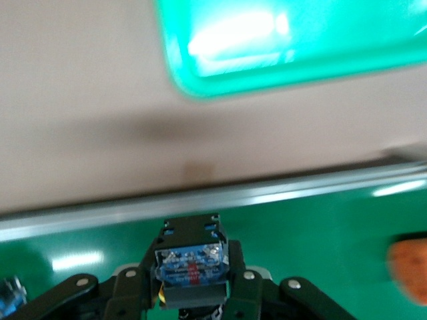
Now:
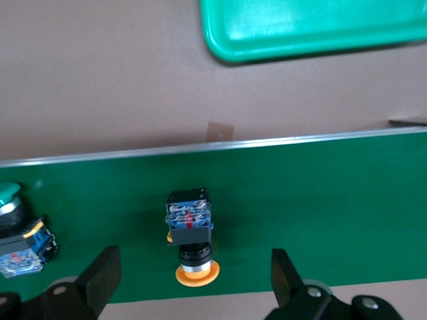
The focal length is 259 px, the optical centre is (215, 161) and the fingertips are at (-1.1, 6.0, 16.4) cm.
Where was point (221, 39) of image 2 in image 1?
[188, 75]
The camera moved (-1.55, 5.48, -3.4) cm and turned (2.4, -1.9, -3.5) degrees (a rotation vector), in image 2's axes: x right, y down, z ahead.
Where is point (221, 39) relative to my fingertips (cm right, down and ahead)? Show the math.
In image 1: (188, 75)
Lens distortion: small
With the camera's turn undone = (188, 75) rotated by (-2.4, 1.9, 3.5) degrees = (202, 86)
Shift in y = 86 − 39 = 47 px
Pixels from centre = 86 − 161 = -75 px
Depth = (focal length × move down − pixels from centre × move ahead) / shift = (259 × 5.48 − (-75) × (-3.4)) / 47 = (1419.32 − 255) / 47 = 1164.32 / 47 = 24.8 cm
Right of the camera = (x − centre x) × depth / focal length = (221 − 215) × 24.8 / 259 = 0.6 cm
Down from the camera = (y − centre y) × depth / focal length = (39 − 161) × 24.8 / 259 = -11.7 cm
From the fingertips = (right, down, depth) − fingertips = (0.6, -11.7, 24.8) − (-1.1, 6.0, 16.4) = (1.7, -17.7, 8.4) cm
Between the fingers? no
